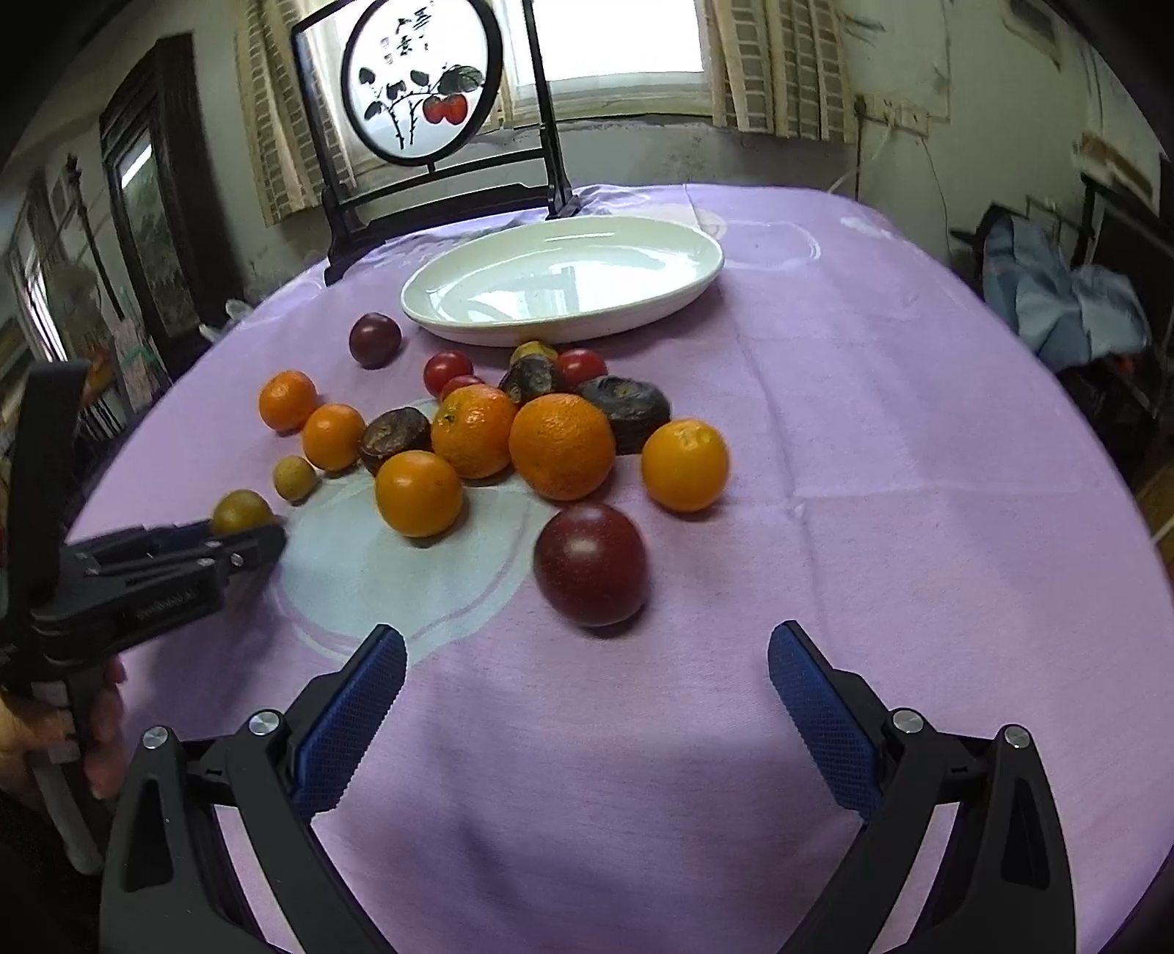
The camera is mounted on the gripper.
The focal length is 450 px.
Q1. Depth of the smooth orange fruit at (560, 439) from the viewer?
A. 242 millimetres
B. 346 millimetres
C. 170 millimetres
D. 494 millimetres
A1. C

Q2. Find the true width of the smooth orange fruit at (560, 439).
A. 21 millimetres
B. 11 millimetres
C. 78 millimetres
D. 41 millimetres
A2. D

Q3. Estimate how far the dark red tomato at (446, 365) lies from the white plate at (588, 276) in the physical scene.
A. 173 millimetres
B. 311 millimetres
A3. A

